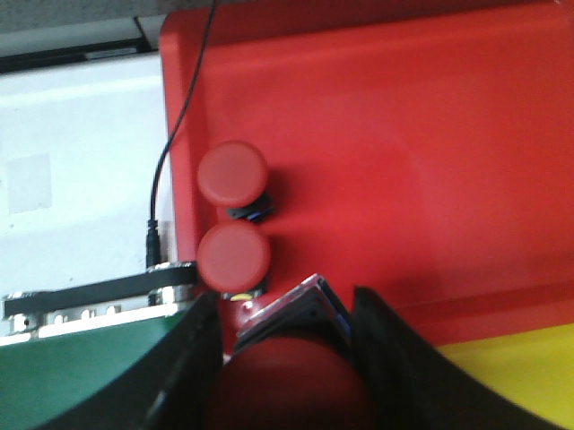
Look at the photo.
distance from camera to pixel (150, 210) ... 29.9 cm
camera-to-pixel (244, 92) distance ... 33.5 cm
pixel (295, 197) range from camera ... 31.5 cm
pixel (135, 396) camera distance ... 7.0 cm
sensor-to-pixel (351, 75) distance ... 33.7 cm
